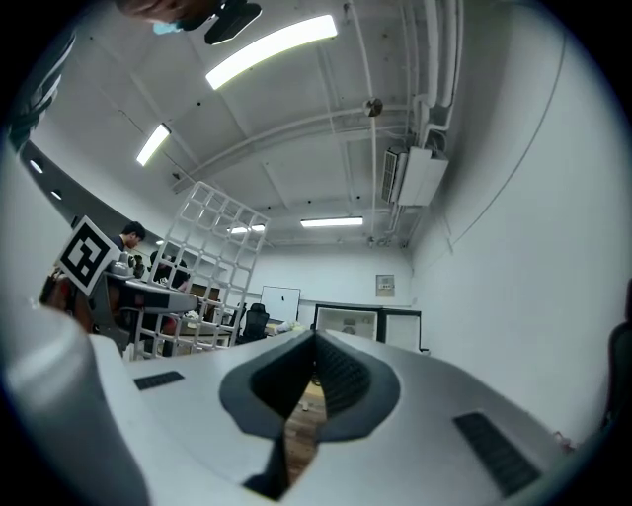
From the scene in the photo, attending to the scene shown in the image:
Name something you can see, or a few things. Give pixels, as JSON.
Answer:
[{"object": "shelf", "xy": [209, 258]}]

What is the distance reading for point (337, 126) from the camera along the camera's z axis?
171.2 cm

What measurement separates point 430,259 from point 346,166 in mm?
2293

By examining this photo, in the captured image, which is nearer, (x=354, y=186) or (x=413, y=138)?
(x=413, y=138)

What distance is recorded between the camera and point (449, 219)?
177.1cm

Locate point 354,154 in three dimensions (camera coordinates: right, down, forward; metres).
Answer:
(0.583, -1.605, 2.092)

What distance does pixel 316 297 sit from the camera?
12.085 feet

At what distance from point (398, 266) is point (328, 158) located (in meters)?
2.945

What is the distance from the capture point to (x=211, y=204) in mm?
3371

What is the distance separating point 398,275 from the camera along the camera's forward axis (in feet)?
11.201

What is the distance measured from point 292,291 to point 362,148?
11.417 ft

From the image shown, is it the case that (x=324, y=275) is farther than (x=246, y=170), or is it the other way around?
(x=324, y=275)

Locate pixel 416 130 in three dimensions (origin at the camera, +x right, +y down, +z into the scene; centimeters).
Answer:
(112.2, -141.2, 122.1)

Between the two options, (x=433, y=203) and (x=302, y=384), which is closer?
(x=302, y=384)

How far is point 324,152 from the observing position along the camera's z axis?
2.139 m

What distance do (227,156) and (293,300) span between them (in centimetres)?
352.6

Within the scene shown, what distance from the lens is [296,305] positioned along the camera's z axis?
12.001 ft

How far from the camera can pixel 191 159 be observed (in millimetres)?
2209
